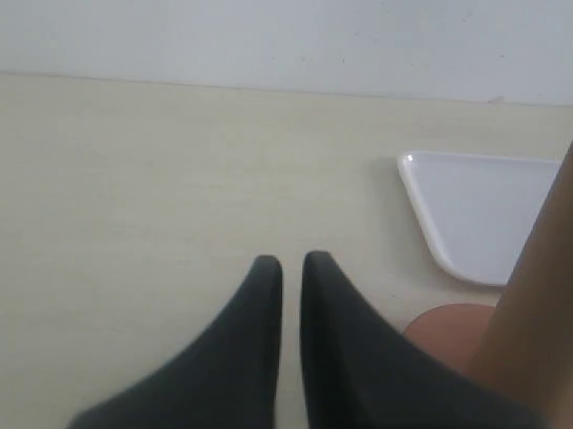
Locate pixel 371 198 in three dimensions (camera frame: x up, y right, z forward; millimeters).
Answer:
(16, 81, 496)

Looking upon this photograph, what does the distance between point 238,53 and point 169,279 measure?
37.4 cm

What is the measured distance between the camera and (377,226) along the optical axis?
1.507 ft

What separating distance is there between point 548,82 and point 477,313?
0.478 m

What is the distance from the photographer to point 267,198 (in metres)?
0.482

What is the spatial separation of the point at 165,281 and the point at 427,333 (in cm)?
18.7

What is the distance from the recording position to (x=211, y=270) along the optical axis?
398 mm

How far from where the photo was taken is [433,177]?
52.8cm

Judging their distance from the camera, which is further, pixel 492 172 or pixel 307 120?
pixel 307 120

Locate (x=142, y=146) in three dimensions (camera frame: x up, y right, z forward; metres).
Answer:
(0.071, -0.150, 0.539)

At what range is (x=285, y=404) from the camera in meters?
0.315

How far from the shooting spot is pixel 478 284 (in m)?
0.404

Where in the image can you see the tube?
(568, 252)

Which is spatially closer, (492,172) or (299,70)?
(492,172)

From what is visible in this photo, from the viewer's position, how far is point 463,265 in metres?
0.421

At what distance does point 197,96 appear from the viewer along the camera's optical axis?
657mm

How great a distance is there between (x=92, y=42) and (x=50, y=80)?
73mm
